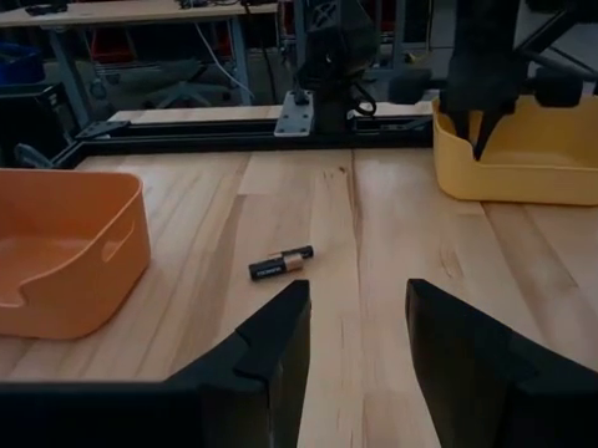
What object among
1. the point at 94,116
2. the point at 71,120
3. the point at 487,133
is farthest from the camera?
the point at 94,116

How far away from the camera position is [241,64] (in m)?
2.818

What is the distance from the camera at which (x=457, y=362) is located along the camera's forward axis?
7.3cm

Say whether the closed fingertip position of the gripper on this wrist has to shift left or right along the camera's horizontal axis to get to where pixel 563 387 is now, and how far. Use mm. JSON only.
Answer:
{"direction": "right", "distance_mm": 21}

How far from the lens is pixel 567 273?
0.338 metres

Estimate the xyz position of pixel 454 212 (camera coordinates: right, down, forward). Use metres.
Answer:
(0.165, -0.013, 0.422)

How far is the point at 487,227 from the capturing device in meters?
0.398

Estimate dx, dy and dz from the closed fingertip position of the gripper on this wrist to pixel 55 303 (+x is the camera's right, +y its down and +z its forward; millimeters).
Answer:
(-183, 35, 175)

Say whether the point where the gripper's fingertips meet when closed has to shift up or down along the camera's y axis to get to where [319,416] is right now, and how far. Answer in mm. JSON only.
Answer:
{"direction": "down", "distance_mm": 102}

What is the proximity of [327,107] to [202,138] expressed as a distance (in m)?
0.184

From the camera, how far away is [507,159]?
1.659ft

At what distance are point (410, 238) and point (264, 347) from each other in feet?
1.130

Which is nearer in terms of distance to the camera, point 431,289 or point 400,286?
point 431,289

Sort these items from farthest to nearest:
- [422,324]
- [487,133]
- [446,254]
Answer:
[487,133]
[446,254]
[422,324]

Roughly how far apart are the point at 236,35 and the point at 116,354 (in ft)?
9.069

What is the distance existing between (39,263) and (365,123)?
439 mm

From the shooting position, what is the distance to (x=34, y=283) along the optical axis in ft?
0.886

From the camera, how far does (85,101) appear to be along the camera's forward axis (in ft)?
10.146

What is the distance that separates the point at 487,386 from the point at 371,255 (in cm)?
31.6

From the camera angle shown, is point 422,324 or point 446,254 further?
point 446,254

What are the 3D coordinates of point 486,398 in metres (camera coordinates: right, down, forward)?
(0.030, 0.028, 0.063)

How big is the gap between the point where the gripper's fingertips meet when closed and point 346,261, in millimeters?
265

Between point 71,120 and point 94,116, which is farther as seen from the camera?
point 94,116

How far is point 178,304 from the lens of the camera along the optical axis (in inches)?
13.56

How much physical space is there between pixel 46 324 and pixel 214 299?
0.122 metres

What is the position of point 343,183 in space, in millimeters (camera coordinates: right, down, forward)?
(54, -49, 488)

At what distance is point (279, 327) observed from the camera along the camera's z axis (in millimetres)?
76
